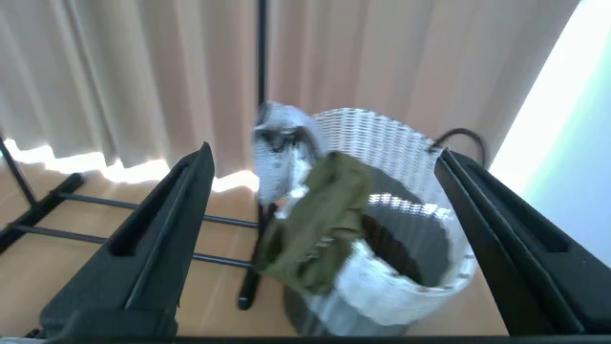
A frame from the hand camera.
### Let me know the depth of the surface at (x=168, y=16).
0.837 meters

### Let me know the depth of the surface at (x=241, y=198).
1.015 meters

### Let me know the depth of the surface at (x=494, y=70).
0.848 meters

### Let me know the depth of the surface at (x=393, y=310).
0.413 meters

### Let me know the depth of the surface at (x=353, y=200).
0.414 meters

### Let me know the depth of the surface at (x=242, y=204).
0.993 meters

